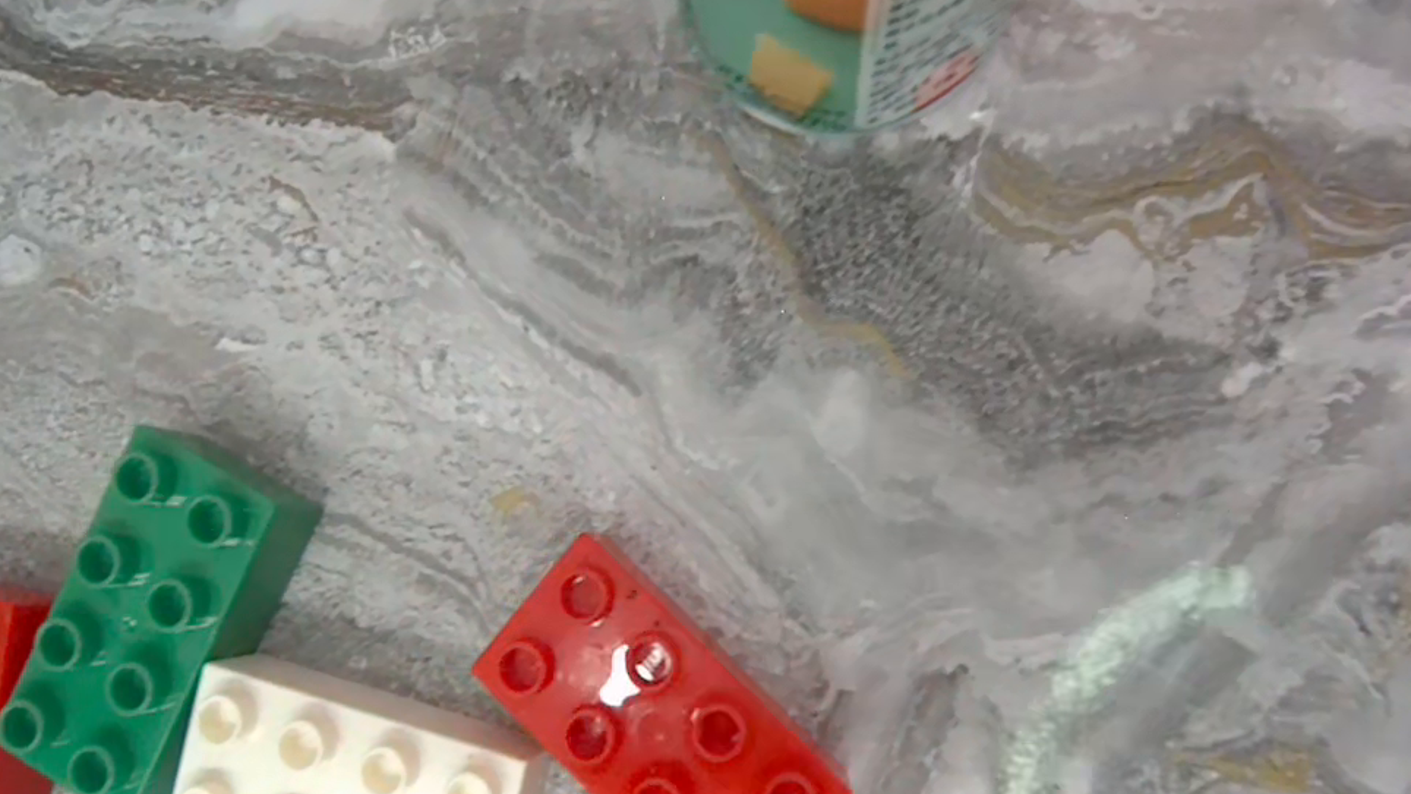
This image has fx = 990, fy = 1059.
I'm wondering whether the green brick seen at column 196, row 533 is less wide than 0.69 inches. No
How far into the scene is the green brick seen at column 196, row 533, counting from the camera? I need it in inches. 7
